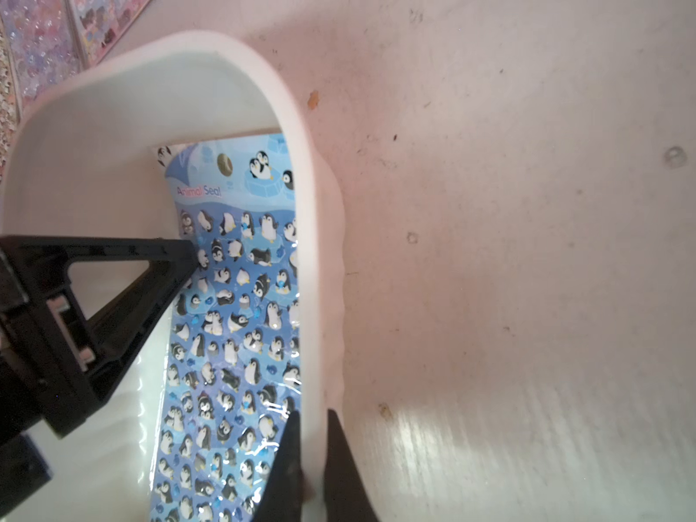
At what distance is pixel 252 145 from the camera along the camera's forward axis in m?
0.129

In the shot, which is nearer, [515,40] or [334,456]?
[334,456]

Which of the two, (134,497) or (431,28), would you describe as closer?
(431,28)

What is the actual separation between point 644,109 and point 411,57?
0.080m

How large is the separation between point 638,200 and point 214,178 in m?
0.163

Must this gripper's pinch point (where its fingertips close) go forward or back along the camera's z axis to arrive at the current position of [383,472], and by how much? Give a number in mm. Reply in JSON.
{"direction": "forward", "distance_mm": 37}

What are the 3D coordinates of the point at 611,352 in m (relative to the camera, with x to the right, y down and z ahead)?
(0.086, 0.028, 0.110)

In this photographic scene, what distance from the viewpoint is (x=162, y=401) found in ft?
0.519

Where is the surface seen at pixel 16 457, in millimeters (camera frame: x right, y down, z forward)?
(-103, 57, 78)

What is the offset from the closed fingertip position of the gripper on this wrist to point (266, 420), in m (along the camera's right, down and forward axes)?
(-0.029, 0.023, 0.045)

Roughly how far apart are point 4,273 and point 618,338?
0.199 meters

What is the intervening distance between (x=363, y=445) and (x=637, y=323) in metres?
0.108

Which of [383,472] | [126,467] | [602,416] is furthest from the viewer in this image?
[126,467]

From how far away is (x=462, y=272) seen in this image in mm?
123

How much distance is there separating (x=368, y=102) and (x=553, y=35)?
2.67 inches

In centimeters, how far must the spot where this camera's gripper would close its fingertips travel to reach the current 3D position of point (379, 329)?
5.1

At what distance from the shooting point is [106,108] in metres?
0.110

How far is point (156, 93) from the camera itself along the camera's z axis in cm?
10.4

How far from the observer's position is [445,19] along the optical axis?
126mm

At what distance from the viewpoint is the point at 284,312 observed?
13.7 cm

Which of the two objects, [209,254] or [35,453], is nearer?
[35,453]

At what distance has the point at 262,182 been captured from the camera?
5.20 inches

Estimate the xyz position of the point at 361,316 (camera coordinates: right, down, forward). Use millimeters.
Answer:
(5, 24, 135)

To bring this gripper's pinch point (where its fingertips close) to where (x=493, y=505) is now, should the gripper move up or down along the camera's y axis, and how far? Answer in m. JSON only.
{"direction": "down", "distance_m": 0.036}

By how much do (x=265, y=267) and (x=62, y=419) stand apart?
0.294 feet

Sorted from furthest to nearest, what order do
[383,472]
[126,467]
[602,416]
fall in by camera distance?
[126,467] → [383,472] → [602,416]

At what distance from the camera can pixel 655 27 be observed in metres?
0.107
